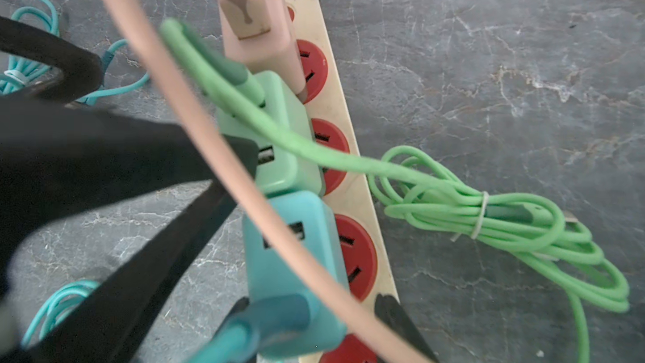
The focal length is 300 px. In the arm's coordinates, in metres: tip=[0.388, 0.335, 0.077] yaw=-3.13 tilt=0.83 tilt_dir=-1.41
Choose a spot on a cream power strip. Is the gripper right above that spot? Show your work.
Cream power strip: pixel (349, 197)
Where the gripper would land: (316, 310)
Error right in the picture: about 0.009 m
Error up in the picture: about 0.039 m
Picture right, in the arm's axes = (cos(yaw), sin(yaw)) = (cos(-3.13), sin(-3.13)) = (-1.000, -0.012)
Picture up, in the arm's axes = (-sin(yaw), cos(yaw)) = (0.012, -1.000)
Move = error right * picture right + error up * picture up = 0.009 * (-1.000, -0.012) + 0.039 * (0.012, -1.000) = (-0.009, -0.039) m
New position = tip + move = (0.388, 0.335) + (-0.009, -0.039) = (0.379, 0.296) m
Distance to move = sqrt((-0.009)^2 + (-0.039)^2) = 0.040 m
Lined up (within 0.02 m)? 0.040 >= 0.02, so no
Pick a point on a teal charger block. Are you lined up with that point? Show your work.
Teal charger block: pixel (272, 280)
Where the gripper would land: (316, 310)
Error right in the picture: about -0.010 m
Error up in the picture: about 0.009 m
Picture right, in the arm's axes = (cos(yaw), sin(yaw)) = (cos(-3.13), sin(-3.13)) = (-1.000, -0.012)
Picture up, in the arm's axes = (-sin(yaw), cos(yaw)) = (0.012, -1.000)
Move = error right * picture right + error up * picture up = -0.010 * (-1.000, -0.012) + 0.009 * (0.012, -1.000) = (0.010, -0.009) m
New position = tip + move = (0.388, 0.335) + (0.010, -0.009) = (0.398, 0.326) m
Distance to move = sqrt(0.010^2 + (-0.009)^2) = 0.013 m
Lined up (within 0.02 m)? 0.013 < 0.02, so yes
